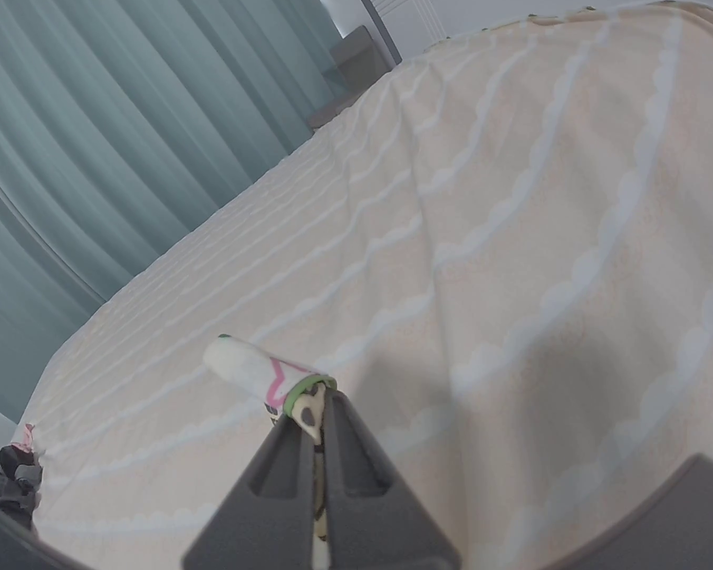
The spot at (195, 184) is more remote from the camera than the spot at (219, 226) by 14.3 inches.
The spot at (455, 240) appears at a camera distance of 8.1 inches.
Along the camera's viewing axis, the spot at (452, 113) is 10.2 inches out.
